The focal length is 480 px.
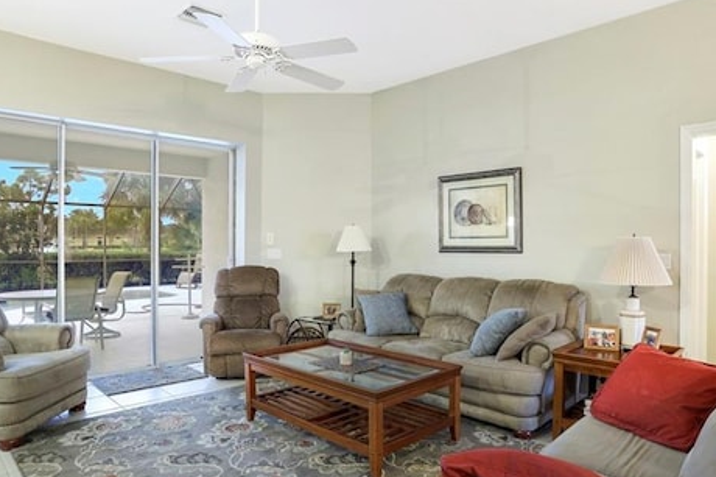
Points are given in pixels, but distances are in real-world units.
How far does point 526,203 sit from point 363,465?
2672 millimetres

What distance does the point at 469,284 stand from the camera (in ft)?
14.2

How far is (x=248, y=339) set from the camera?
443 centimetres

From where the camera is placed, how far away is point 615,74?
3.71m

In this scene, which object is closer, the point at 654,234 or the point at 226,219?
the point at 654,234

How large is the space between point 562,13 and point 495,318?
2326 mm

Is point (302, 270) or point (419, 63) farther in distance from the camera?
point (302, 270)

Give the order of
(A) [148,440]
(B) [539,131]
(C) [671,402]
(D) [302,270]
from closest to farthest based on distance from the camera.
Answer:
(C) [671,402]
(A) [148,440]
(B) [539,131]
(D) [302,270]

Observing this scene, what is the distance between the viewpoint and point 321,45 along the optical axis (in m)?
2.69

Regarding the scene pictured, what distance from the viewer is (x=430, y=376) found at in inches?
115

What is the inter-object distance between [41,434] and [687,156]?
190 inches

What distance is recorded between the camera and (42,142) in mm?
4433

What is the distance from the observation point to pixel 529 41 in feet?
13.4

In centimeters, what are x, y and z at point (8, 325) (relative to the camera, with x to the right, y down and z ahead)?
(-270, 67, 374)

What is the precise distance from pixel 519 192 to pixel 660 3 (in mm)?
1694

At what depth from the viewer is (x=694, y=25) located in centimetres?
331

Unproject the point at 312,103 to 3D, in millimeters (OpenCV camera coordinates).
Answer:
(-527, -1561, 5601)

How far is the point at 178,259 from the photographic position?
17.1 feet

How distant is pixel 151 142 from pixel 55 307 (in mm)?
1855

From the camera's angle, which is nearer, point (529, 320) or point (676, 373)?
point (676, 373)

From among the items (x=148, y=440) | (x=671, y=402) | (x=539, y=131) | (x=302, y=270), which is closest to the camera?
(x=671, y=402)

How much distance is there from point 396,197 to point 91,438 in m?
3.61

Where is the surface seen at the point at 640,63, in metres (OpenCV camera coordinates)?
(2.13, -1.31, 3.58)
